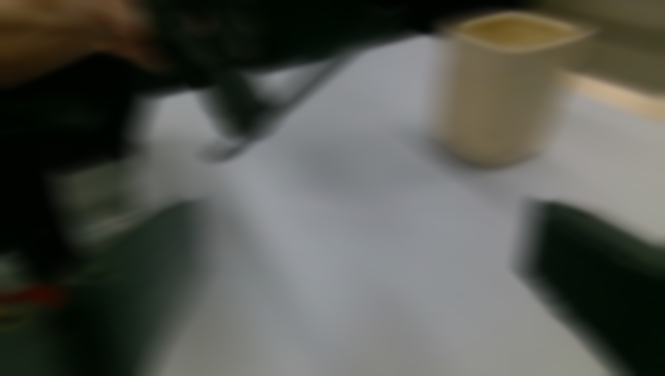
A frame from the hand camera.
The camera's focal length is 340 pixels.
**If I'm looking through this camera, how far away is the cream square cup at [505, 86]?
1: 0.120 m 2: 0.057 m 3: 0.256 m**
3

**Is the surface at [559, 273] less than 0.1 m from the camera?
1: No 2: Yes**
2

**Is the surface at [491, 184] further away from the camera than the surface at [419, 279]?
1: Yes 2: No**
1

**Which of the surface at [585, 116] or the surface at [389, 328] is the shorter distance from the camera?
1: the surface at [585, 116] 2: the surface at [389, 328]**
2

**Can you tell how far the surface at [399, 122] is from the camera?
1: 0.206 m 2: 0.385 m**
2

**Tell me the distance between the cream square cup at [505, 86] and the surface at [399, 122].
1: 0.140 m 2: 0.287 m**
1

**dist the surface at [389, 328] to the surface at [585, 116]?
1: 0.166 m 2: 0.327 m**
2

